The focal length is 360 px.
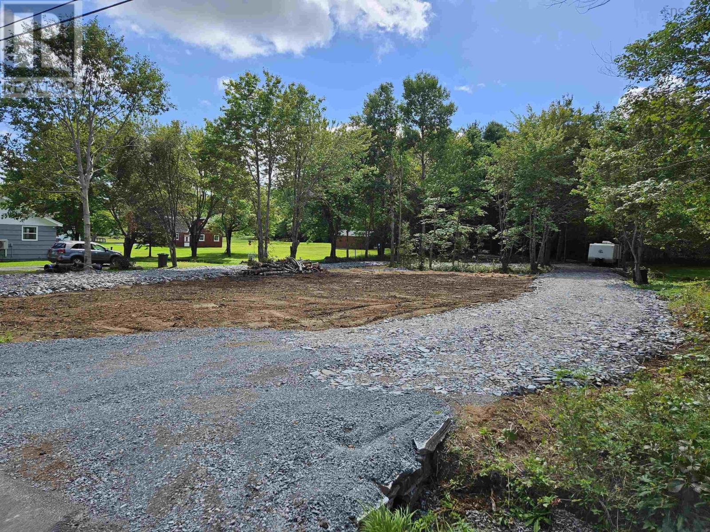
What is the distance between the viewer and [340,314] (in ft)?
27.2

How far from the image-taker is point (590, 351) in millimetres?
5336

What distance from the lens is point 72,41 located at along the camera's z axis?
13.3 meters

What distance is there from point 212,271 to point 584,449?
15.7 m

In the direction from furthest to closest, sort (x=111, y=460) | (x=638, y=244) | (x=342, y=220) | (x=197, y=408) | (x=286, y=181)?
(x=342, y=220)
(x=286, y=181)
(x=638, y=244)
(x=197, y=408)
(x=111, y=460)

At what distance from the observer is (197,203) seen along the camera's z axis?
25359mm

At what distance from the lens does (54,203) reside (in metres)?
24.0

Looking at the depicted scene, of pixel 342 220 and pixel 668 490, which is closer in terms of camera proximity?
pixel 668 490

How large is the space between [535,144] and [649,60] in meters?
12.2

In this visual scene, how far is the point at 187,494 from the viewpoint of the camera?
7.43 feet

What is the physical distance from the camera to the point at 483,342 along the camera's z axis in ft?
19.1

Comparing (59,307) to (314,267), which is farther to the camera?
(314,267)

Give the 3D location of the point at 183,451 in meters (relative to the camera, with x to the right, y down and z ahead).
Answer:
(-1.26, 1.37, 2.67)

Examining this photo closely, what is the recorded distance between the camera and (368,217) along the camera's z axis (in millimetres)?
31188

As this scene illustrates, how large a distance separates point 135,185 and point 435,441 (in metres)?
21.8

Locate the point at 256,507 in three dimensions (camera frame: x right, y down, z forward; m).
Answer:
(-0.59, 1.44, 2.16)

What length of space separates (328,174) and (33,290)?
1420 cm

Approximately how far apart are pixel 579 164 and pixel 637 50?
12.3m

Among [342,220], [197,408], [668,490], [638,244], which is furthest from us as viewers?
[342,220]

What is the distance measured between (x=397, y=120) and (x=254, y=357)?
2521 cm

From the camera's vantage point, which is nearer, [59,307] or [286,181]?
[59,307]

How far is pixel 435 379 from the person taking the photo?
14.0 feet

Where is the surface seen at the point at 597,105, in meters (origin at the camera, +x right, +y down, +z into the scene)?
(18.74, -12.46, 27.95)
